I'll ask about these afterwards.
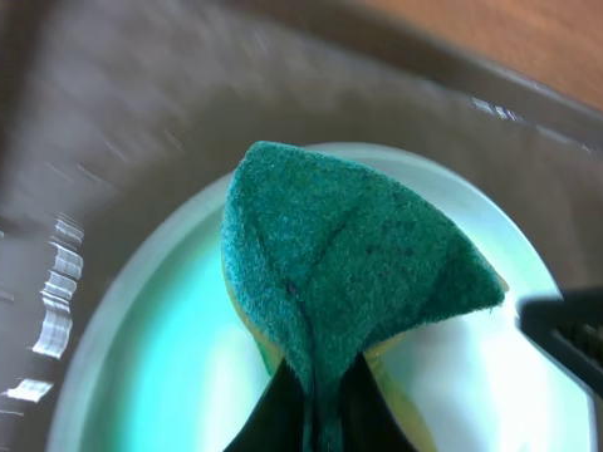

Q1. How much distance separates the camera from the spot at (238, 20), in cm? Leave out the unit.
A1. 16.3

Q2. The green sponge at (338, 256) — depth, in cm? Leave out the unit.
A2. 9.0

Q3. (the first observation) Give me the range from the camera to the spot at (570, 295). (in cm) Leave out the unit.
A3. 15.3

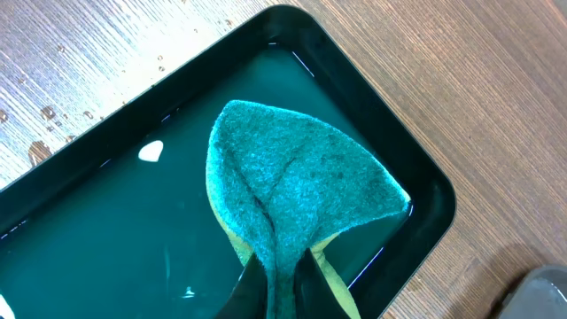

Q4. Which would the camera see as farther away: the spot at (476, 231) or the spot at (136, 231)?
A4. spot at (476, 231)

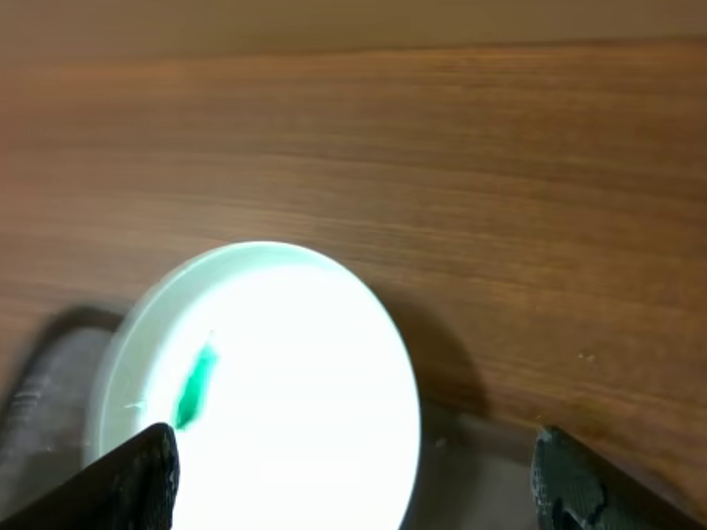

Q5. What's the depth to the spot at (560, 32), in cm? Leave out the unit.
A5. 31.0

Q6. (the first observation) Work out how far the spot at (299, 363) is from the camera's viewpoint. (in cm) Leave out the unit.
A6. 8.1

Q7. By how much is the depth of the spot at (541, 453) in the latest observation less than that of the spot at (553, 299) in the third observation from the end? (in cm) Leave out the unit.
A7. 6.6

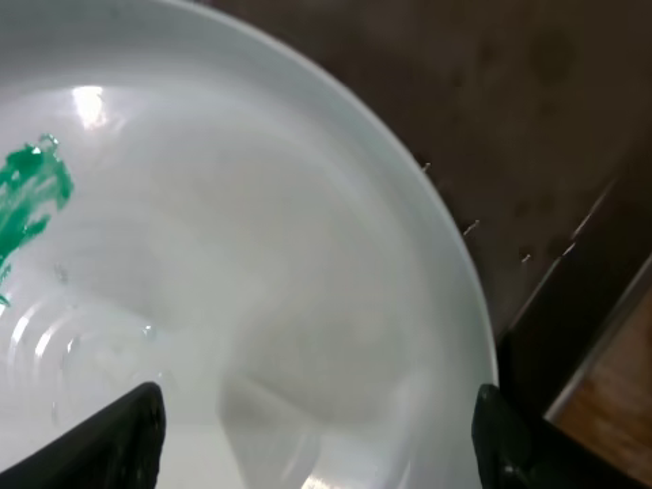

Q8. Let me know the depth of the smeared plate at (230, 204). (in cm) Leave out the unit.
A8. 10.9

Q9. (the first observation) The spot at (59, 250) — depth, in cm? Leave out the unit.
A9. 12.7

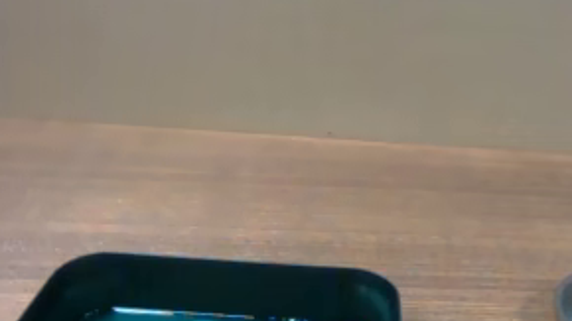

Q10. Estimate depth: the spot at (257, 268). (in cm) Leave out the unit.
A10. 35.0

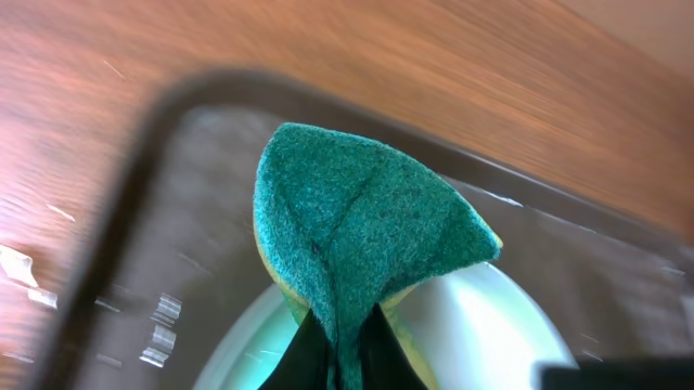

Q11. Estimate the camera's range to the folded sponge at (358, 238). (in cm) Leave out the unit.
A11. 8.8

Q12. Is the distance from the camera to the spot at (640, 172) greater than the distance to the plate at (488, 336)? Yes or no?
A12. yes

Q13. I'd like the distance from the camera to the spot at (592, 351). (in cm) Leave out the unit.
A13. 21.6

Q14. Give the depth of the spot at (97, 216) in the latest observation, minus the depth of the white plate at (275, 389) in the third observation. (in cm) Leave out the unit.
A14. -14.1

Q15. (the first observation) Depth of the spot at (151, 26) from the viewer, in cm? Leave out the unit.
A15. 15.1

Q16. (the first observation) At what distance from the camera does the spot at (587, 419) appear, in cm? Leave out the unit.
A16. 18.2

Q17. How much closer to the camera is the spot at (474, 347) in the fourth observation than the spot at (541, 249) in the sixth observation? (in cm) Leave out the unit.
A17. 11.4

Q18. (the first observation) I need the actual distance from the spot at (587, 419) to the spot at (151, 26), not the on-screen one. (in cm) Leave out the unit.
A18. 25.3

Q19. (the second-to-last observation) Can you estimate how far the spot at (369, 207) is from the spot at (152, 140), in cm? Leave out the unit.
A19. 22.3

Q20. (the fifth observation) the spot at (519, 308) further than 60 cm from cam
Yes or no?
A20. no

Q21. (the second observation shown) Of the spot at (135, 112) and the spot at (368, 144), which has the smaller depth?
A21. spot at (135, 112)

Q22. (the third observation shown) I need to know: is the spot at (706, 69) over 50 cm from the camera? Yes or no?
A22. no

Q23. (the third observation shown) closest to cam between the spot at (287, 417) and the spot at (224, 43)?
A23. spot at (287, 417)

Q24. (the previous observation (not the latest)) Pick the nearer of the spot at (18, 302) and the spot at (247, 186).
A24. spot at (18, 302)

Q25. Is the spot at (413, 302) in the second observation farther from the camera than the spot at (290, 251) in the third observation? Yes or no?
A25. no

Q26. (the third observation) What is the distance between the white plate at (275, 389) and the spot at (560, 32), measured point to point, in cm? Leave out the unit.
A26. 27.3

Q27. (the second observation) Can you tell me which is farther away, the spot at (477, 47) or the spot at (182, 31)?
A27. spot at (477, 47)

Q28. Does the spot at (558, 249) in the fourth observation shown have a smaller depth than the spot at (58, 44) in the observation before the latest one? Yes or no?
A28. yes

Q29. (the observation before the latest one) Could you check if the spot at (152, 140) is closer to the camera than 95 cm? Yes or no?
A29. yes

